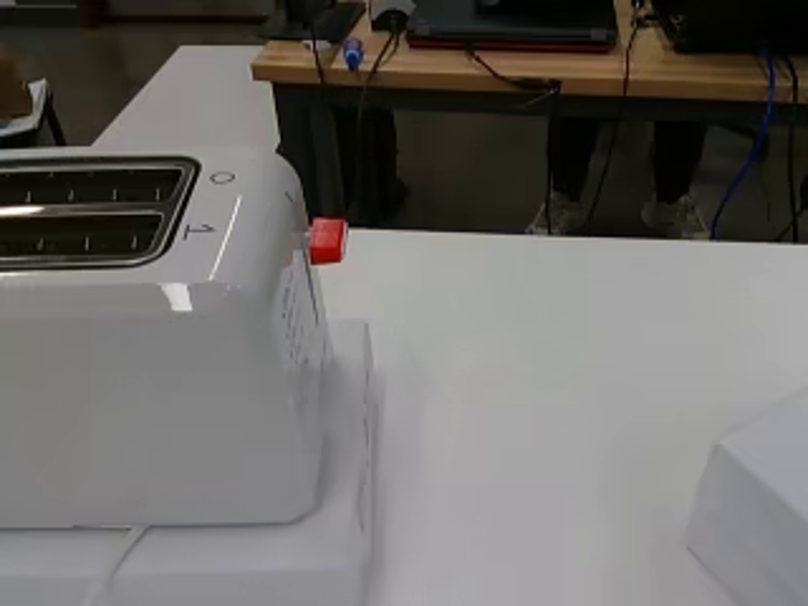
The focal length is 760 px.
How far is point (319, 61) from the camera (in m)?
1.307
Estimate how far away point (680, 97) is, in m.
1.238
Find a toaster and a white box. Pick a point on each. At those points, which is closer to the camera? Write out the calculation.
Toaster: at (165, 332), depth ≈ 36.8 cm
White box: at (748, 534), depth ≈ 44.8 cm
Compare the depths: 36.8 < 44.8
Answer: toaster
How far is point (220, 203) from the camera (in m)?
0.412
